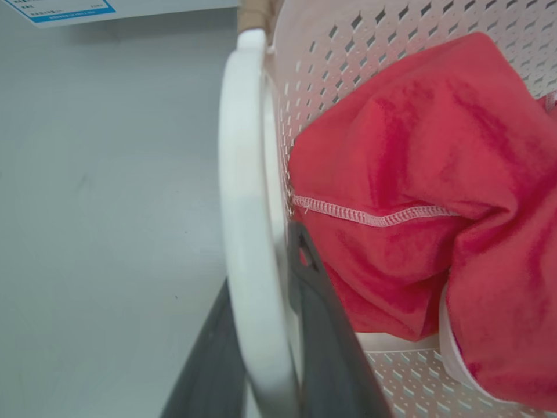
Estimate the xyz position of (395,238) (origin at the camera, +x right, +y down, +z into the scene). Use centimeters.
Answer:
(6.3, 1.6, 15.0)

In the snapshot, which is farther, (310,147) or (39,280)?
(39,280)

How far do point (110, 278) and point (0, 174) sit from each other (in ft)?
0.504

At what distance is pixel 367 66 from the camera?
173 mm

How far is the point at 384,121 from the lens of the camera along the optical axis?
0.472 feet

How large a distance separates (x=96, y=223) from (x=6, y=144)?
0.123 metres

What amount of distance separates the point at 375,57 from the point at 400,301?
0.143 meters

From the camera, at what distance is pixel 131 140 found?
10.53 inches

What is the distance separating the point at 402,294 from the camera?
0.159m

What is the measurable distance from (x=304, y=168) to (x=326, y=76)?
0.186 feet

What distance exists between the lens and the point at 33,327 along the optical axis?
9.41 inches

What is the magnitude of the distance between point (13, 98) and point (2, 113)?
0.062 ft

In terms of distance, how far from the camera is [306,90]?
0.535ft

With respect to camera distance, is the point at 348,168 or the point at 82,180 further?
the point at 82,180

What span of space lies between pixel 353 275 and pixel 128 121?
249 mm

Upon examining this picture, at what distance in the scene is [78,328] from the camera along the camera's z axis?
236 mm

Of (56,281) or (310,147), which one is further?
(56,281)

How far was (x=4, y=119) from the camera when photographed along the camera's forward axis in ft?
0.870

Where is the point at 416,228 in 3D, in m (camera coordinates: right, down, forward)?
(0.073, 0.010, 0.149)

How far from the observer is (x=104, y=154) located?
26.7cm

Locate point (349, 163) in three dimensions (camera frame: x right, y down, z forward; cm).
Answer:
(3.7, -2.3, 14.6)
